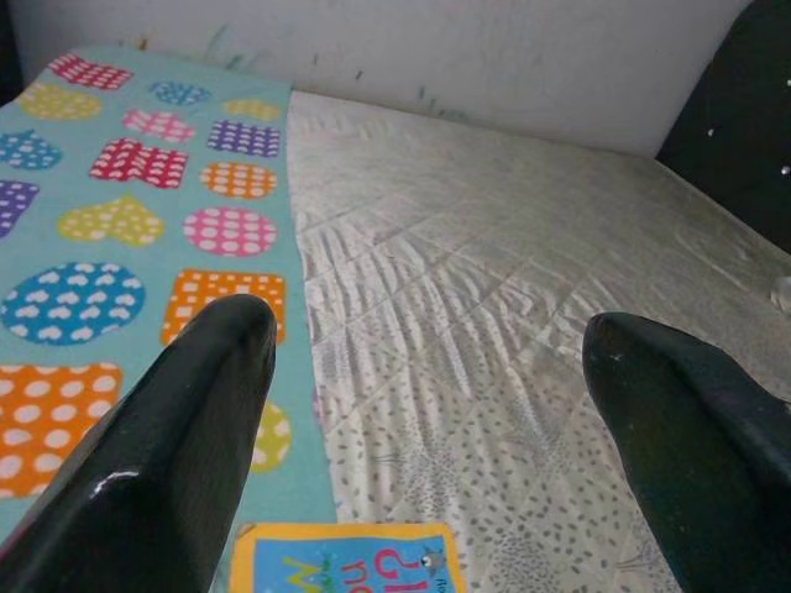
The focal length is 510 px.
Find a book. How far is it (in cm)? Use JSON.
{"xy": [347, 560], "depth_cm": 38.2}
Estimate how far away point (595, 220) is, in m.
1.076
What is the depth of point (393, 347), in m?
0.595
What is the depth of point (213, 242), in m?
0.671
